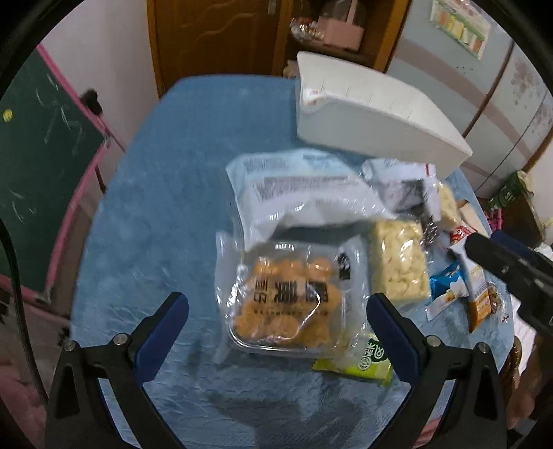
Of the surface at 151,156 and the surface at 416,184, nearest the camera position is the surface at 416,184.
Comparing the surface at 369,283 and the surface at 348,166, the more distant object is the surface at 348,166.
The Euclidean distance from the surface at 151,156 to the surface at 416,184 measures 0.339 meters.
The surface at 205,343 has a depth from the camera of 0.152 meters.
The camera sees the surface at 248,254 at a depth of 0.163 meters.
